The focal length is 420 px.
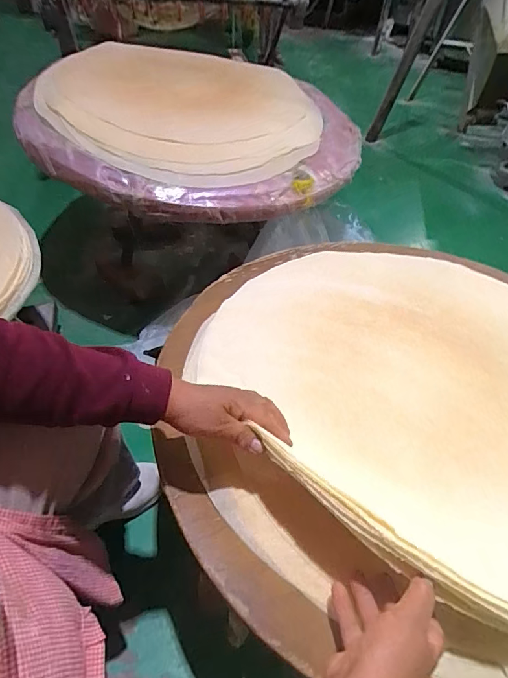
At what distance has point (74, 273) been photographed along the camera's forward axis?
1299 millimetres

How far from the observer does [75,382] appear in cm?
38.5

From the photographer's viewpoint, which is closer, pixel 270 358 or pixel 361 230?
pixel 270 358

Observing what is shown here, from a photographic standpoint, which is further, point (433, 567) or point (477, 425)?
point (477, 425)

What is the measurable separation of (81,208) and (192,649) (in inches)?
49.84

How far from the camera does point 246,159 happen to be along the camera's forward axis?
2.776 ft

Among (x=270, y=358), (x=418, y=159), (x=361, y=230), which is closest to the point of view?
(x=270, y=358)

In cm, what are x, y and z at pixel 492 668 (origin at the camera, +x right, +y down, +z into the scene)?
(22.4, 30.9, 39.2)

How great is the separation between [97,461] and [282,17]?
1.212 m

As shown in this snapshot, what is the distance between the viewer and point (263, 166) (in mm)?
858

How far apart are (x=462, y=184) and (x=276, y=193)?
4.646 ft

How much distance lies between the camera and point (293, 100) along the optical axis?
106.3cm

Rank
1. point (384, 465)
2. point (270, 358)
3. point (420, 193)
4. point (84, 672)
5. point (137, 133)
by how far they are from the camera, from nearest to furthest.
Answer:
point (84, 672), point (384, 465), point (270, 358), point (137, 133), point (420, 193)

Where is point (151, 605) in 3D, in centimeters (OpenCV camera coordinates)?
(-16.9, 44.1, 69.4)

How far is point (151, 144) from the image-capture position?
85.2 cm

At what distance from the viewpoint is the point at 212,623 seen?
2.207 feet

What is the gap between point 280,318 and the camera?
2.100 feet

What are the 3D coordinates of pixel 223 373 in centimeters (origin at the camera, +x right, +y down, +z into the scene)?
(-4.3, 4.7, 58.5)

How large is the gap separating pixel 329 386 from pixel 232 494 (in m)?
0.189

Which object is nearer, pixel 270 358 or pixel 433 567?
pixel 433 567

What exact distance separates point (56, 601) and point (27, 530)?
0.312 feet

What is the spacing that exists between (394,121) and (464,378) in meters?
1.972

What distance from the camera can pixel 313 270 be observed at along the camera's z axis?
0.760 metres
